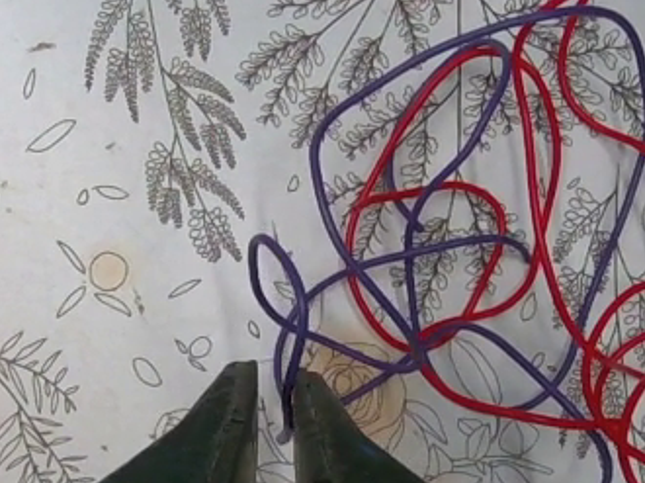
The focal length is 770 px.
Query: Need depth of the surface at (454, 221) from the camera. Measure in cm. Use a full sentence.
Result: The surface at (454, 221) lies at roughly 18.8 cm from the camera.
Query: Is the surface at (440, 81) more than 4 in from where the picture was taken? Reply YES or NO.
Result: YES
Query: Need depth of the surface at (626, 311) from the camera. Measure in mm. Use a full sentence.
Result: Measured from the camera, the surface at (626, 311) is 190 mm away.
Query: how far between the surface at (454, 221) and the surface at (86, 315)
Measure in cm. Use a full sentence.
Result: A string stretched from the surface at (454, 221) to the surface at (86, 315) would measure 9.1 cm.
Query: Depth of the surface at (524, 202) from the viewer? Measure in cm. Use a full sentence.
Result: The surface at (524, 202) appears at a camera distance of 19.0 cm.
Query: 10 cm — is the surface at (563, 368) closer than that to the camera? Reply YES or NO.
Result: NO
